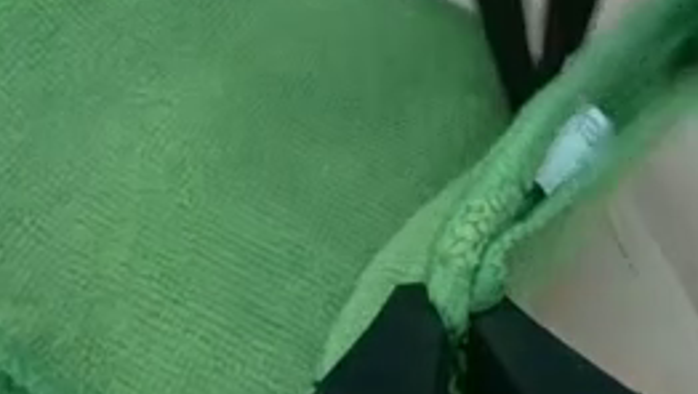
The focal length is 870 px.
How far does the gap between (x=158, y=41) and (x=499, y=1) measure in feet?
0.26

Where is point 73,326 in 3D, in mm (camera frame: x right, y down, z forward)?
(-48, 23, 153)

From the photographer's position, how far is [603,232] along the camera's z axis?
0.22 meters

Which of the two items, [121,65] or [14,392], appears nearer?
[14,392]

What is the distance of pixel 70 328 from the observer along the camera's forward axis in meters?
0.15

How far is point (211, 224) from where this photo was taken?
0.569 ft

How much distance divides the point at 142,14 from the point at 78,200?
0.05m

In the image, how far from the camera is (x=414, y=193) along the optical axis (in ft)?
0.64

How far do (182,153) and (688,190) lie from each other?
0.14 m

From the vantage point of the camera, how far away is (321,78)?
0.20 meters

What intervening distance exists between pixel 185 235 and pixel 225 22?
0.182ft

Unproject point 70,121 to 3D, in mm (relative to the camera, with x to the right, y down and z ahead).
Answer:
(-55, -15, 171)

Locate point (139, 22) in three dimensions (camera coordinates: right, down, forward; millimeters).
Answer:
(-46, -38, 188)

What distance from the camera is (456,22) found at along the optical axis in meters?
0.22

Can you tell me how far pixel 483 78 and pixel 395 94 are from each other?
26 mm

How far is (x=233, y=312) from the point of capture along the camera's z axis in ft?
0.54

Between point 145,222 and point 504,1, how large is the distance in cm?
9.8

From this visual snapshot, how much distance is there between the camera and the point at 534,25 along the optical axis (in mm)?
252

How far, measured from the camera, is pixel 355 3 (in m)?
0.21
